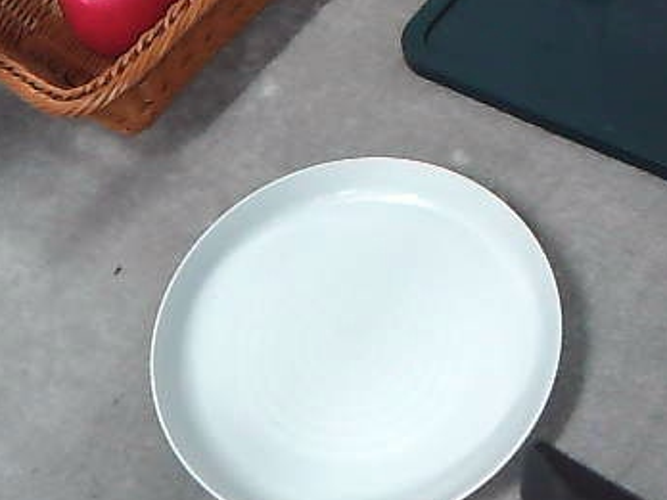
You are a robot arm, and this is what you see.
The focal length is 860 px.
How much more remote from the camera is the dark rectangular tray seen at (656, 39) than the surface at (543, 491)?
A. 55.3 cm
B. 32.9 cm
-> B
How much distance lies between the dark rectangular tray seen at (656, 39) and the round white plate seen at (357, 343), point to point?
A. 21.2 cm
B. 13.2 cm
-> A
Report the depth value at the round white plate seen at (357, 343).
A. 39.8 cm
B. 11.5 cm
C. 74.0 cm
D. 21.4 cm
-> A
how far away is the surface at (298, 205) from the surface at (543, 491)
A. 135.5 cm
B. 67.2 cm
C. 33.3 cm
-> C
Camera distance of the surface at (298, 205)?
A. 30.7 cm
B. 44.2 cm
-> B
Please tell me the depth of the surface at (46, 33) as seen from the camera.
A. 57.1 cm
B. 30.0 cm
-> A
